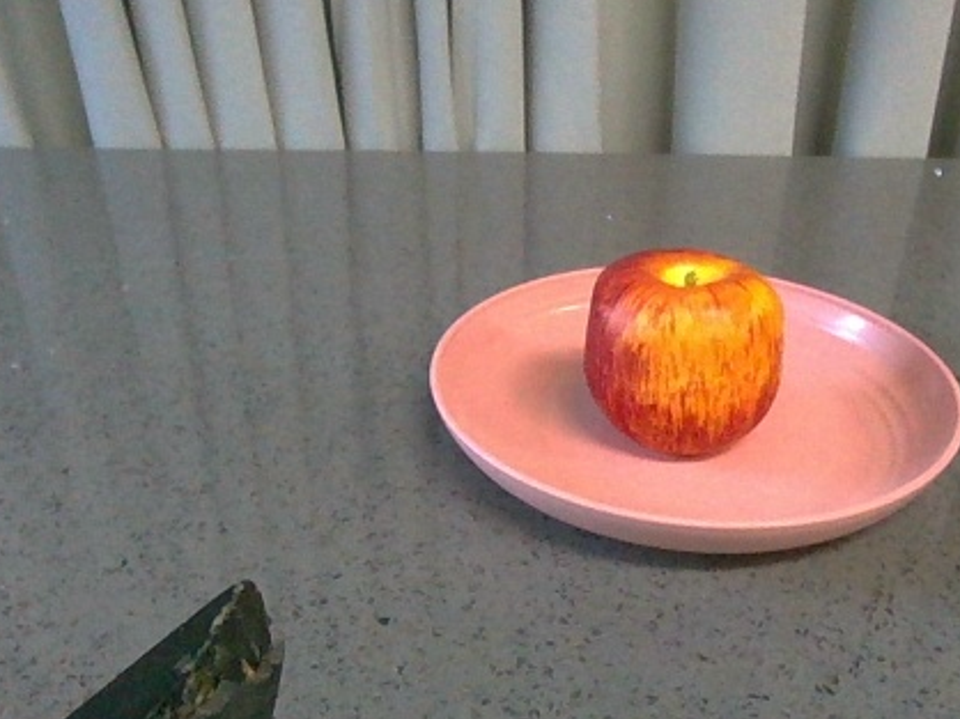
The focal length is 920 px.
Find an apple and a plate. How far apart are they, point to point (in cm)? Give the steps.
Apple: at (687, 354), depth ~ 29.6 cm
Plate: at (855, 465), depth ~ 32.9 cm
Offset across the image ~ 7.5 cm
Depth offset = 32.9 - 29.6 = 3.3 cm
Distance = sqrt(offset across the image**2 + depth offset**2) = sqrt(7.5**2 + 3.3**2) = 8.2 cm
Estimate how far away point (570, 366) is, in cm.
38.7
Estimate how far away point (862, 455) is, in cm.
33.3
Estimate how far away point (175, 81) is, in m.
0.680
